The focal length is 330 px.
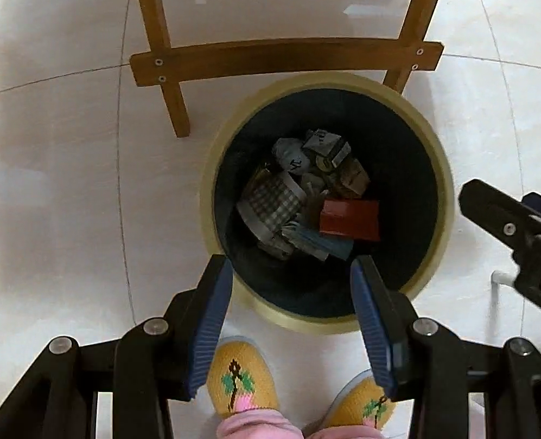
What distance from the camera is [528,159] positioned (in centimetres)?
55.0

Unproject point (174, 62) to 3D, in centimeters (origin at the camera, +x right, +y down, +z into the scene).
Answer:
(-11.3, -17.8, 34.3)

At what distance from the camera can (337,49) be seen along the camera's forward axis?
1.092ft

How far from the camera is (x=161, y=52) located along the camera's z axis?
0.333 metres

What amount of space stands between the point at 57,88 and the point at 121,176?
234 millimetres

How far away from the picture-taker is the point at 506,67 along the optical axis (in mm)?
538

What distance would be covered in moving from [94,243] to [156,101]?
269 mm

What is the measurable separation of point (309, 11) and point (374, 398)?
2.283ft

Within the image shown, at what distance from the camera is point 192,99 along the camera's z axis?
0.525m

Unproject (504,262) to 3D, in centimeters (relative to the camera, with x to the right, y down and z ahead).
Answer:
(47.0, 10.2, 55.5)

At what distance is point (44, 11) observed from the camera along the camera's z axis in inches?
19.57

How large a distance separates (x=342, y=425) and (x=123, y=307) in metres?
0.425

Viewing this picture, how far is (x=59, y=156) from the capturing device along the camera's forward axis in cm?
51.8

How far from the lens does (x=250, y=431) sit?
42.9 centimetres
